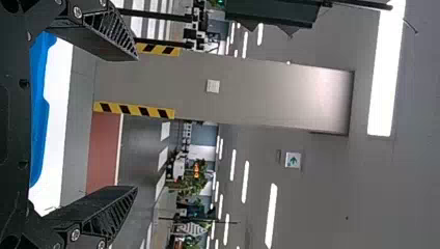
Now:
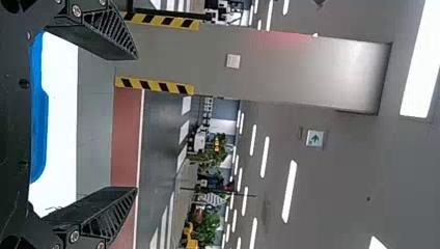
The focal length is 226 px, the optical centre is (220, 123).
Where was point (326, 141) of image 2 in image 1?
[303, 163]
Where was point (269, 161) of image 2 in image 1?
[249, 185]
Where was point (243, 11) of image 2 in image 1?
[220, 42]
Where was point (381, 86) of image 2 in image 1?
[349, 109]
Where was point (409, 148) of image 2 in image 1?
[378, 165]
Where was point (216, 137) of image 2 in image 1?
[195, 163]
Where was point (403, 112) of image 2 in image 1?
[369, 132]
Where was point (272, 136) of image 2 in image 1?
[251, 160]
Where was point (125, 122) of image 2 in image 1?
[102, 148]
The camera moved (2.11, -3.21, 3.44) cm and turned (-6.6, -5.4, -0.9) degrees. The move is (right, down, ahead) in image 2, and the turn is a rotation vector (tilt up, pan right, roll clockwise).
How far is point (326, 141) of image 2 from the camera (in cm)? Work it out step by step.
In image 1: (303, 163)
Lens distortion: small
Corrected for the turn = (303, 163) rotated by (6.6, 5.4, 0.9) degrees = (326, 139)
Shift in y = 139 - 141 = -2 px, too small to triangulate
Estimated depth ≈ 327.6 cm
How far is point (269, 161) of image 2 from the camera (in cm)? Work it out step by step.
In image 1: (249, 185)
Lens distortion: small
Corrected for the turn = (249, 185) rotated by (6.6, 5.4, 0.9) degrees = (269, 159)
Shift in y = 159 - 161 = -2 px, too small to triangulate
Estimated depth ≈ 644.4 cm
